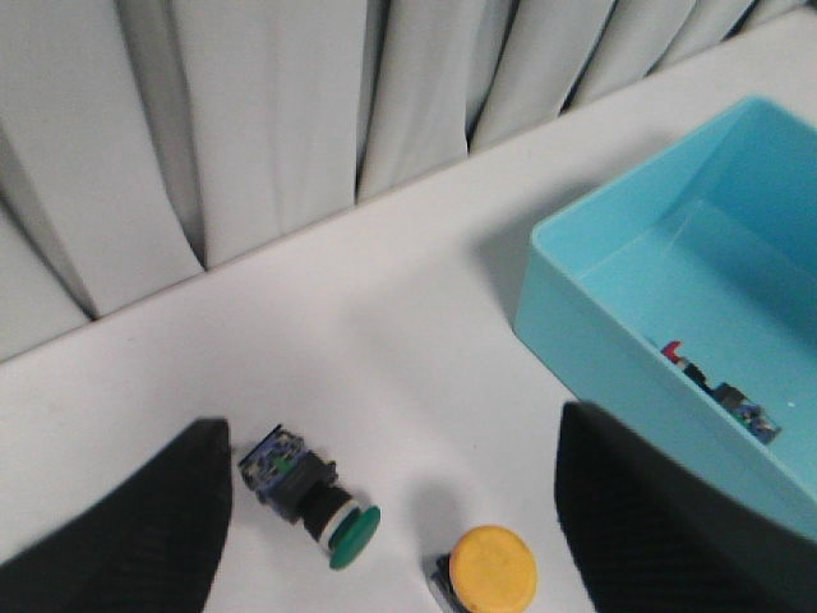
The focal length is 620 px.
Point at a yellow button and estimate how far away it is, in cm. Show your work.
Location: (492, 567)
Edges: (449, 569), (535, 569)
Apparent size = 535 - 449 = 86 px
Real size ≈ 4.0 cm
Distance from the camera = focal length * real size / apparent size = 620 * 4.0 / 86 = 28.8 cm
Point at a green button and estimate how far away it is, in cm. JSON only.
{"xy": [359, 533], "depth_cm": 33.0}
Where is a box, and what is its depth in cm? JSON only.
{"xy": [693, 249], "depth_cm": 47.9}
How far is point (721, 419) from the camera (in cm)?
31.0
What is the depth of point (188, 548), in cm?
8.4
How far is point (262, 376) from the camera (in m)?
0.410
